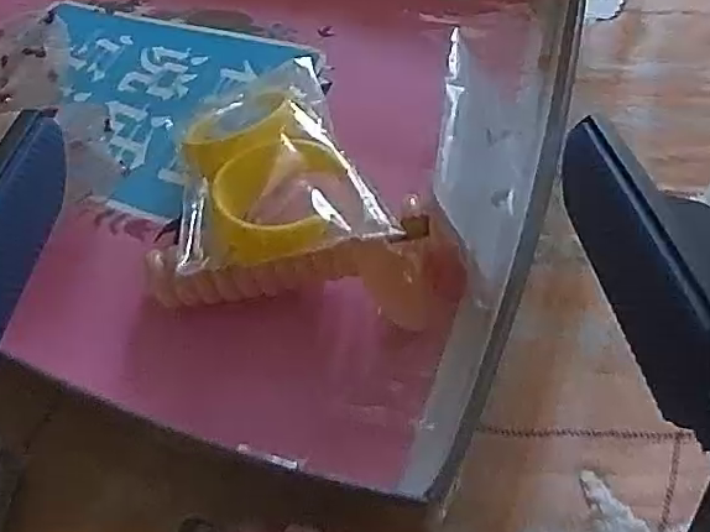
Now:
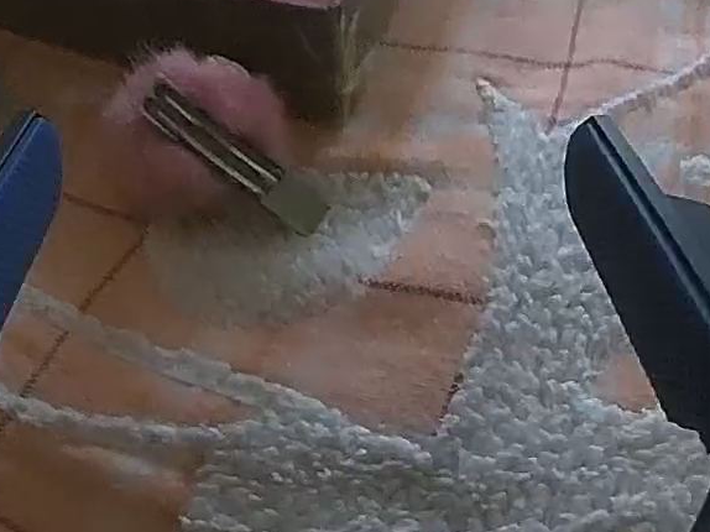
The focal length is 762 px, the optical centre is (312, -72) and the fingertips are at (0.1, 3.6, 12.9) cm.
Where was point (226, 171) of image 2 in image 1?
out of view
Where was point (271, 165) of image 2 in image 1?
out of view
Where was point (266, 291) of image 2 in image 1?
out of view
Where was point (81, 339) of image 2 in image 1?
out of view
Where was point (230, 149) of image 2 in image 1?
out of view
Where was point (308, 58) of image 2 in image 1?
[395, 516]
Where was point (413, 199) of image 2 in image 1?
out of view
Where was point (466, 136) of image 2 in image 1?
out of view
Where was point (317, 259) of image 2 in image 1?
out of view
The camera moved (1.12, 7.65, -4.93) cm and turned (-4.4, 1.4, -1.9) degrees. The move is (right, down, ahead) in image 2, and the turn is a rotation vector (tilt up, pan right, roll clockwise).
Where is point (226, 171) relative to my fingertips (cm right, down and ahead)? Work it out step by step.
Same point in image 1: out of view, so can't triangulate
Depth ≈ 15.2 cm
Right of the camera ≈ -1.8 cm
Down from the camera ≈ 5.1 cm
From the fingertips = (right, down, depth) - fingertips = (-1.8, 5.1, 15.2) - (0.1, 3.6, 12.9) = (-1.9, 1.5, 2.3) cm
Between the fingers? no
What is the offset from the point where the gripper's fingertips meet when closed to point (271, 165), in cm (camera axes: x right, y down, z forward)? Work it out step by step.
Same point in image 1: out of view, so can't triangulate
Depth ≈ 15.6 cm
Right of the camera ≈ -0.9 cm
Down from the camera ≈ 5.0 cm
From the fingertips = (right, down, depth) - fingertips = (-0.9, 5.0, 15.6) - (0.1, 3.6, 12.9) = (-1.0, 1.4, 2.7) cm
Between the fingers? no
